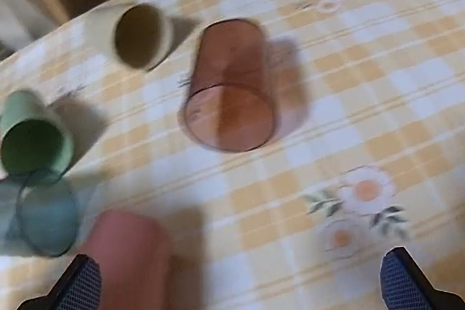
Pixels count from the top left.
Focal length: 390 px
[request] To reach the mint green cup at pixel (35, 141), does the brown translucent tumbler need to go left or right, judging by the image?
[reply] left
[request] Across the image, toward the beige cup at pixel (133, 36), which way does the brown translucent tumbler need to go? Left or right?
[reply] left
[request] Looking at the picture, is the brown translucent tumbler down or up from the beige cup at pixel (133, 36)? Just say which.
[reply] down
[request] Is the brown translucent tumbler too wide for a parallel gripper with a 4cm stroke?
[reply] yes
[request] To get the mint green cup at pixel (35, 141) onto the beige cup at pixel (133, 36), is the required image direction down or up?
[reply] up
